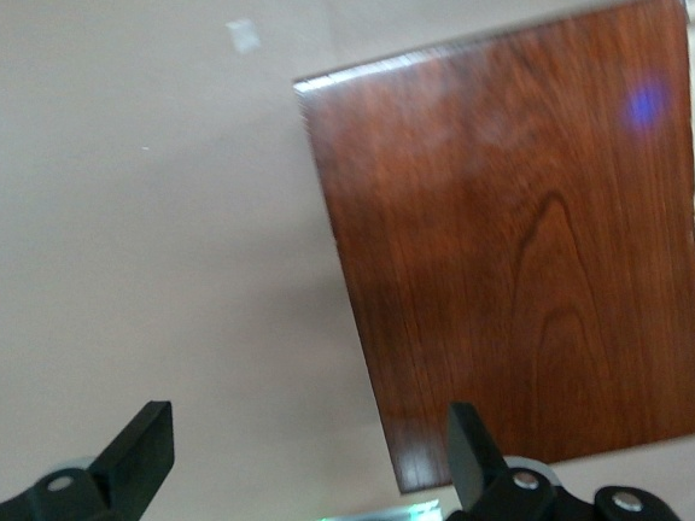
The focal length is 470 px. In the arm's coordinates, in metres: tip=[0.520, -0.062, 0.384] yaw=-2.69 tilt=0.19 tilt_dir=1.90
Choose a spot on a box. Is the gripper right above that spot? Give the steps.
Box: pixel (518, 233)
Going straight down, the gripper lands at: (338, 198)
Error right in the image ≈ 0.134 m
Error up in the image ≈ 0.014 m, after correcting for the viewing angle (in raw pixels, the point is below the landing spot)
Image right, in the arm's axes = (cos(yaw), sin(yaw)) = (cos(-2.69), sin(-2.69)) = (-0.900, -0.436)
Image up, in the arm's axes = (-sin(yaw), cos(yaw)) = (0.436, -0.900)
Move = error right · image right + error up · image up = 0.134 · (-0.900, -0.436) + 0.014 · (0.436, -0.900) = (-0.114, -0.071) m
New position = tip + move = (0.520, -0.062) + (-0.114, -0.071) = (0.406, -0.133) m
Length of the move = √((-0.114)² + (-0.071)²) = 0.134 m
Lined up (within 0.02 m)? 0.134 ≥ 0.02, so no
